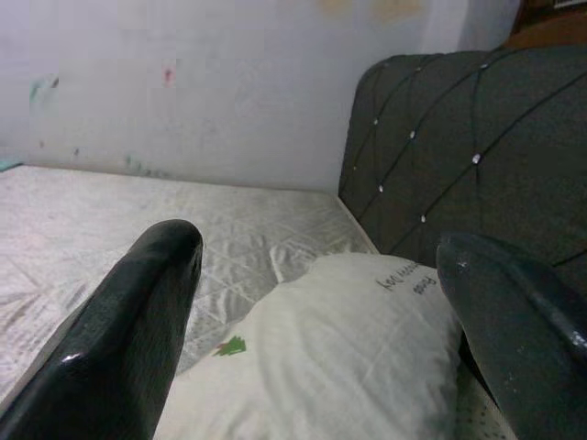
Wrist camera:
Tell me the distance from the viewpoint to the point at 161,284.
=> The depth is 7.4 cm.
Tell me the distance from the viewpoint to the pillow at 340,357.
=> The depth is 43.3 cm.
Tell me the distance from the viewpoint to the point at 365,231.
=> The depth is 121.6 cm.
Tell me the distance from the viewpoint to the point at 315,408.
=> The depth is 37.4 cm.
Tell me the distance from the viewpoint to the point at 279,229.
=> The depth is 115.6 cm.
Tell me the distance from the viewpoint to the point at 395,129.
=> The depth is 104.9 cm.
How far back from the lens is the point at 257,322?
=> That's 50.8 cm.
